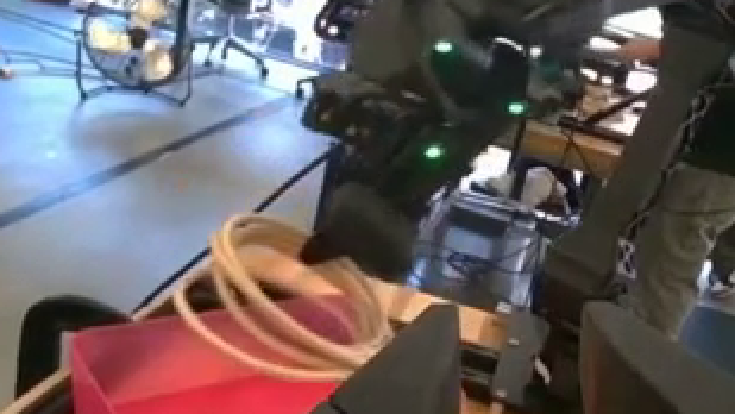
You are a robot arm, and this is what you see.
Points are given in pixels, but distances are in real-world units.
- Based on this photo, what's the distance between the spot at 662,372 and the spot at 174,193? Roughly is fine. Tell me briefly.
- Around 340cm.
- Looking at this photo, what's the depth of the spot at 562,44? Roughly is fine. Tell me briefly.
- Roughly 48cm from the viewpoint.
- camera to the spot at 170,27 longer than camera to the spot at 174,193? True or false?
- True.
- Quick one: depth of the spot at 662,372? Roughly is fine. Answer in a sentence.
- It's 8cm away.
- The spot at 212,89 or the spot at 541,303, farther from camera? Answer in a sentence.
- The spot at 212,89 is further.
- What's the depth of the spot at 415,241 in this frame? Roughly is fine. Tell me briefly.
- Close to 49cm.
